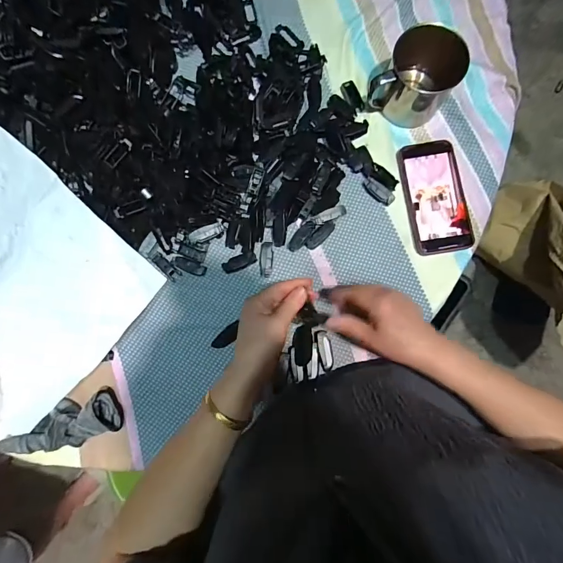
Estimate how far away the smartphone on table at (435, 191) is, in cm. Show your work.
Endpoints: (423, 143), (446, 253)
Physical size ≈ 15.5 cm
Apparent size = √((446 − 423)² + (253 − 143)²) = 112 px
Focal length ≈ 360 px
Depth = focal length × physical size ÷ apparent size = 360 × 15.5 ÷ 112 = 49.8 cm
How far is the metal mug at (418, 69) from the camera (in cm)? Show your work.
Endpoints: (452, 29), (390, 122)
Physical size ≈ 14.9 cm
Apparent size = √((452 − 390)² + (122 − 29)²) = 112 px
Depth = focal length × physical size ÷ apparent size = 360 × 14.9 ÷ 112 = 47.9 cm
